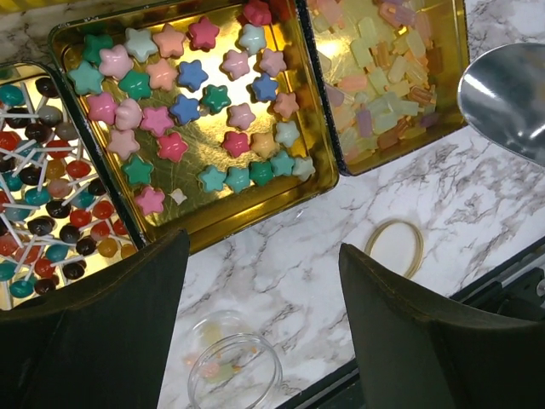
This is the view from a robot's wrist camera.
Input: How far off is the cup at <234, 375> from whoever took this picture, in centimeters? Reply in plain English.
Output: It's roughly 35.5 centimetres from the lens.
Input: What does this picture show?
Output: It shows a gripper's view of gold trays filled with colourful sweets on a marbled surface, with a metal scoop and clear plastic-looking containers nearby.
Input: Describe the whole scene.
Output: Three gold-coloured trays sit on a white and grey marbled surface, holding lollipops, colourful star-shaped pieces and small pale translucent pieces. A shiny metal scoop is at the right, and a clear round container is near the bottom. Two dark gripper fingers reach in from the bottom of the view.
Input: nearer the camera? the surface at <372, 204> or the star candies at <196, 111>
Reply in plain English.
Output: The star candies at <196, 111> is closest.
